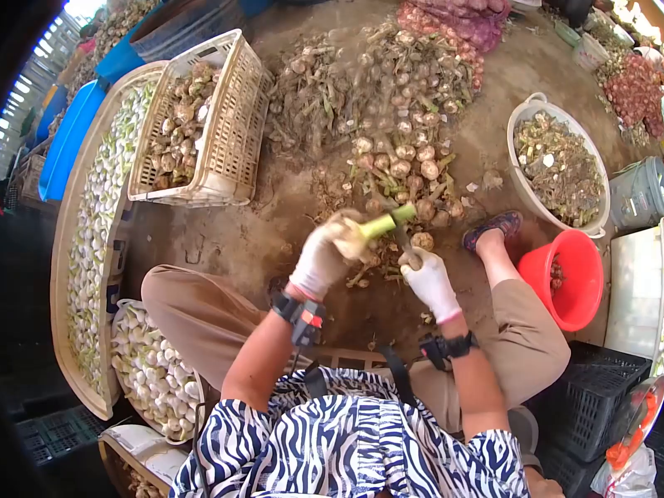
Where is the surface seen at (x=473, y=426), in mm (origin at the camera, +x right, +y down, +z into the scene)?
(227, 301, 301)

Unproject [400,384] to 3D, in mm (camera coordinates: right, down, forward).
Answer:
(129, 268, 436)

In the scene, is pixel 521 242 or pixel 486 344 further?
pixel 521 242

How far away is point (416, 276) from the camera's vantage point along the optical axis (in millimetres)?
405

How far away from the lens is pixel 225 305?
1.564 ft

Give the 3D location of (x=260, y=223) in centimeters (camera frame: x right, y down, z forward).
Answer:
(-23.9, -8.4, 81.7)

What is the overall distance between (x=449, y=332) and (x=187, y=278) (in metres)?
0.48

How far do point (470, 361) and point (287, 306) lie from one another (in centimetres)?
31.2

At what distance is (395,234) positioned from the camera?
757mm

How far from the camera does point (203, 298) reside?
0.42 metres

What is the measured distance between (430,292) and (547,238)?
2.373 feet

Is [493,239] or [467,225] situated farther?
[467,225]

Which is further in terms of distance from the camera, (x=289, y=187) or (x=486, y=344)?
(x=289, y=187)

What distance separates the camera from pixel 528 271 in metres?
0.58

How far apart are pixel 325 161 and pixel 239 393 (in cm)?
70.5

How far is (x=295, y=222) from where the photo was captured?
2.603ft

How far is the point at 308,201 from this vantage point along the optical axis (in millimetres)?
799

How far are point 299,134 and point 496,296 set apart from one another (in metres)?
0.75

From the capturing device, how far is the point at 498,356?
365 millimetres

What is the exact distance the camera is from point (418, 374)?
17.57 inches

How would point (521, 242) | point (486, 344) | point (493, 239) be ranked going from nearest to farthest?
point (486, 344), point (493, 239), point (521, 242)

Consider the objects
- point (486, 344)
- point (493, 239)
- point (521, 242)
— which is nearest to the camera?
point (486, 344)

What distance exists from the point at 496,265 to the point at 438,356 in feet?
1.11
